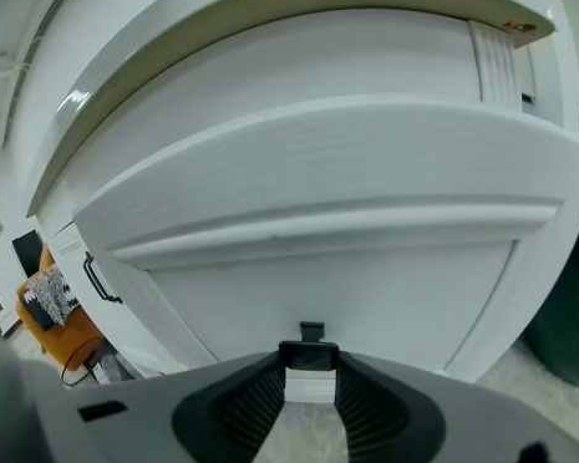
<question>What distance is the small black drawer handle @ 309,350 from the camera at in meters? Format: JSON</question>
<answer>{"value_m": 0.094}</answer>
<question>Give me the depth of point 244,370. Measure in meters. Format: JSON</question>
<answer>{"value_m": 0.074}</answer>
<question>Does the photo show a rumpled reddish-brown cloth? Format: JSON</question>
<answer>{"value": false}</answer>
<question>How far are point 162,120 and point 288,102 from each other in meters? Format: JSON</question>
<answer>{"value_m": 0.124}</answer>
